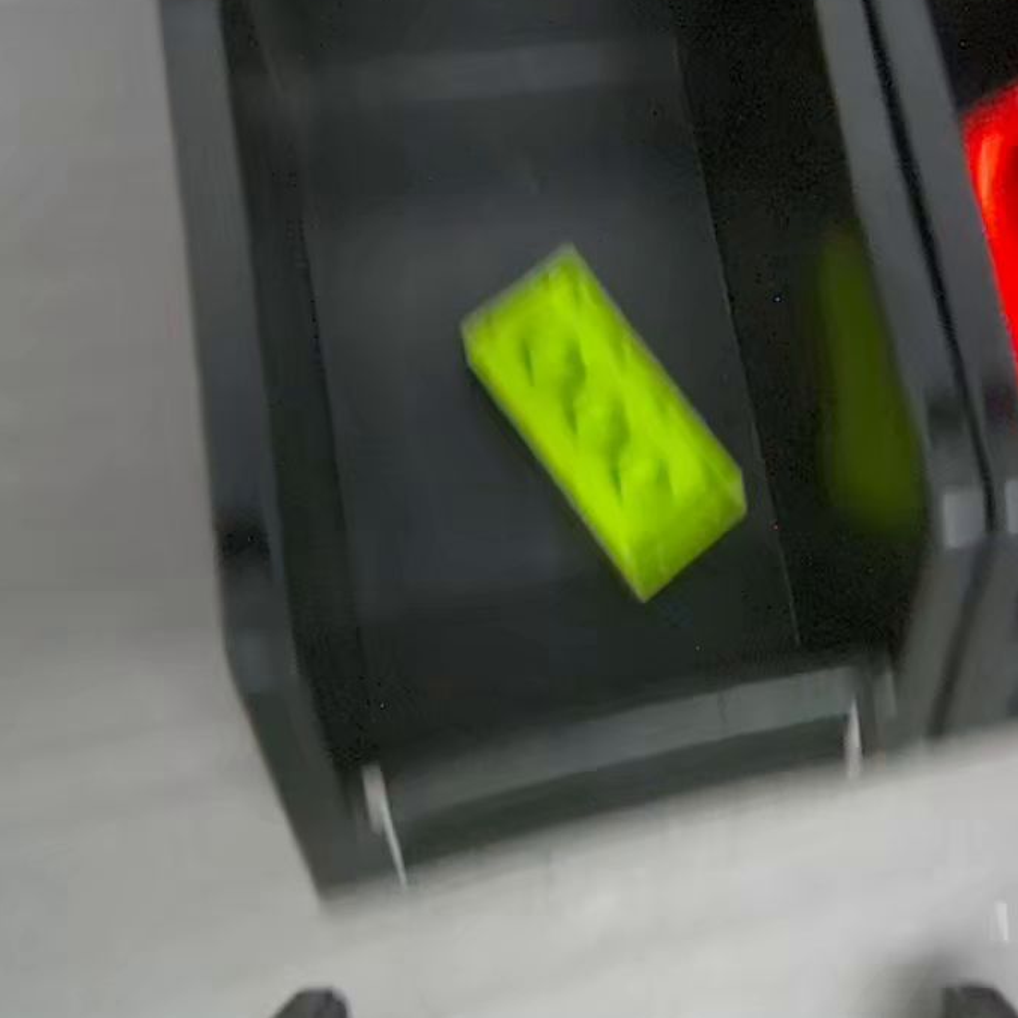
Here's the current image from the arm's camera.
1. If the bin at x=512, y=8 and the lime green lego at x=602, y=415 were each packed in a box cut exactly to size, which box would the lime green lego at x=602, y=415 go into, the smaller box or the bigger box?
The smaller box
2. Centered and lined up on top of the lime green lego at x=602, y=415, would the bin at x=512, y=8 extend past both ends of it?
Yes
